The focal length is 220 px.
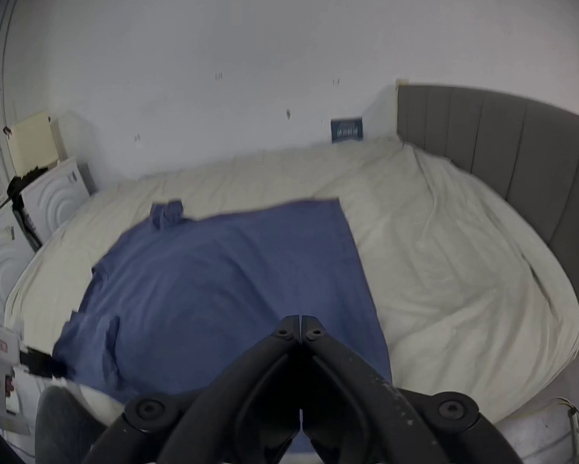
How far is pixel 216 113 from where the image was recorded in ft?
3.401

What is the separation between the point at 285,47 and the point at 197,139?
0.694 m

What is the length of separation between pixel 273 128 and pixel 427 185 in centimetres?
86.2

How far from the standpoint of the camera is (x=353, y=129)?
3.522ft

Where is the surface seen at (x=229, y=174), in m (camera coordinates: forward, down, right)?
(0.843, -0.230, -0.244)

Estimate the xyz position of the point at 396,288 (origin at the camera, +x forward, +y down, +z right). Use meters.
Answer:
(0.309, 0.090, 0.166)

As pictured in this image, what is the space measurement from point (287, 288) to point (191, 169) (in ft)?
3.120

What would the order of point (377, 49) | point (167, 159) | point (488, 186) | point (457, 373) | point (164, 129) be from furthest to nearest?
point (167, 159), point (164, 129), point (377, 49), point (488, 186), point (457, 373)

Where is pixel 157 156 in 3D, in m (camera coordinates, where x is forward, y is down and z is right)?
(1.170, -0.463, -0.841)

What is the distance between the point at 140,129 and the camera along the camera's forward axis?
41.88 inches

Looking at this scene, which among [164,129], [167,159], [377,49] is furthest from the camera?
[167,159]

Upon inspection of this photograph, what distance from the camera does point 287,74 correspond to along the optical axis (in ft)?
3.023

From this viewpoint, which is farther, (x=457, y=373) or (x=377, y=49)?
(x=377, y=49)

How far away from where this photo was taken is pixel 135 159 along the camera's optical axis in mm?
1175

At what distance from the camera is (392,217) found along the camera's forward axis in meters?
0.438

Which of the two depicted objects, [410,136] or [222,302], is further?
[410,136]

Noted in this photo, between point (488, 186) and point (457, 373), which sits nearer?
point (457, 373)

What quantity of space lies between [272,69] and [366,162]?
0.713m

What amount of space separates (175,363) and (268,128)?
3.685 feet

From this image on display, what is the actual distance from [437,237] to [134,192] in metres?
1.218

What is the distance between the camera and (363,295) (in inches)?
12.12

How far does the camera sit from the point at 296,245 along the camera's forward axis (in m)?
0.418

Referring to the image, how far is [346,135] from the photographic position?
1094mm
